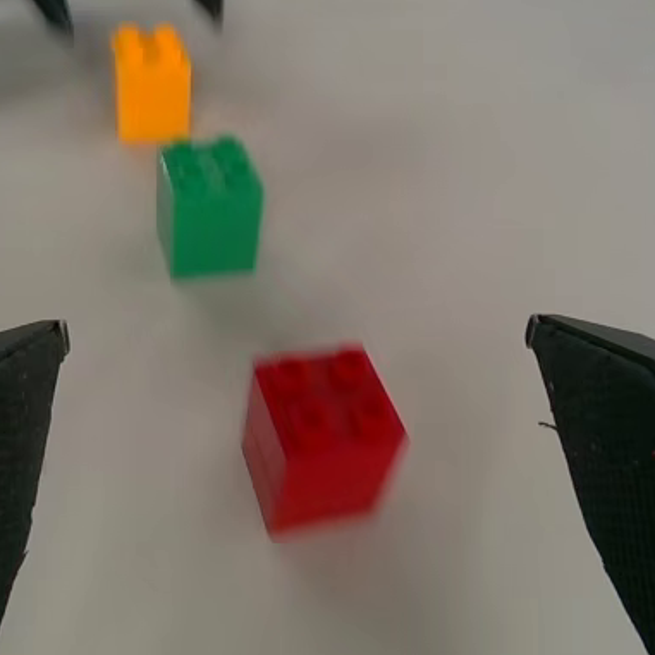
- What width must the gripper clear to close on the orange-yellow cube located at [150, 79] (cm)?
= 3.1
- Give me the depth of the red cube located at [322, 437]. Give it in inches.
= 6.0
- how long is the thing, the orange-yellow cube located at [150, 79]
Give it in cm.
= 4.9
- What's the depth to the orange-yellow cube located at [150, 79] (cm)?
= 28.3
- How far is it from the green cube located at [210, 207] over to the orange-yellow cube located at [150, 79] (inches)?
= 3.6
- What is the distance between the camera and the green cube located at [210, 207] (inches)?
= 8.8
